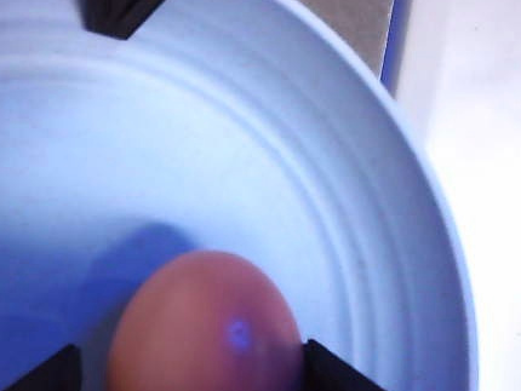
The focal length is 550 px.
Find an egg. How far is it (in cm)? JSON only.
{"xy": [206, 380], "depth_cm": 10.3}
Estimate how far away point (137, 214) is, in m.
0.151
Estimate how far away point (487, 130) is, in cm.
24.5
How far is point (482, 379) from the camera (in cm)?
23.9
